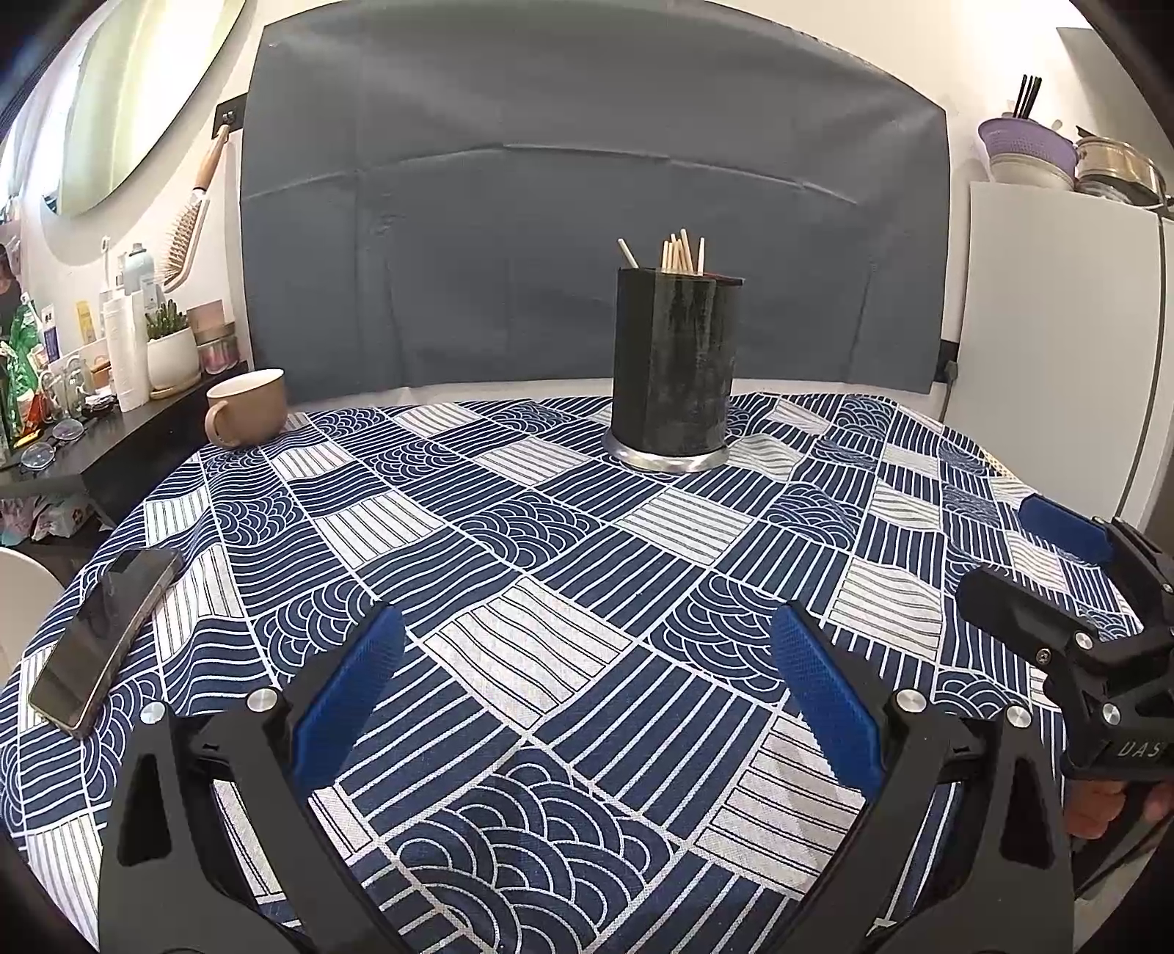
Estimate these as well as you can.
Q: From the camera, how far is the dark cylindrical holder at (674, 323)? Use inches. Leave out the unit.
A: 13.0
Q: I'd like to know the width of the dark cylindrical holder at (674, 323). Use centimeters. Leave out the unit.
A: 10.1
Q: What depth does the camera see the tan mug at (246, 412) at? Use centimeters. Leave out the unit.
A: 37.4
